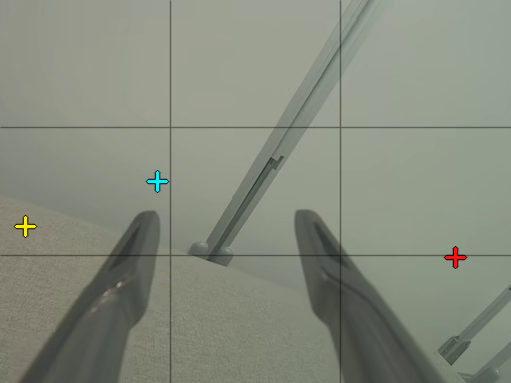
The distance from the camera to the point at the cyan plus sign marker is 27.9 inches.
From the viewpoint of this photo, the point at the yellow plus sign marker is 13.8 inches away.
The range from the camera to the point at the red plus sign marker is 42.1 inches.
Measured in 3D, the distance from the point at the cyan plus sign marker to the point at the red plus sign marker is 36.4 inches.
